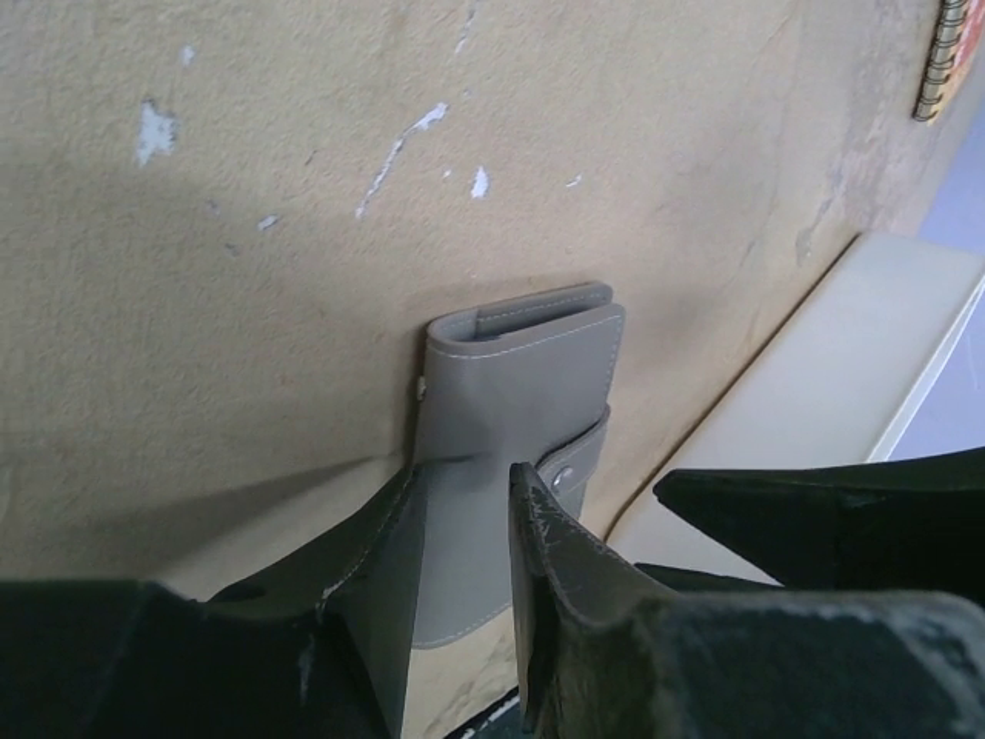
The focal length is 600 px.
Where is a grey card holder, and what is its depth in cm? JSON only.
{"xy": [517, 370], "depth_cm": 15.4}
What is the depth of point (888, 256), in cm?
39.2
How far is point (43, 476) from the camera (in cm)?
9.8
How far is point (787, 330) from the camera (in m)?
0.36
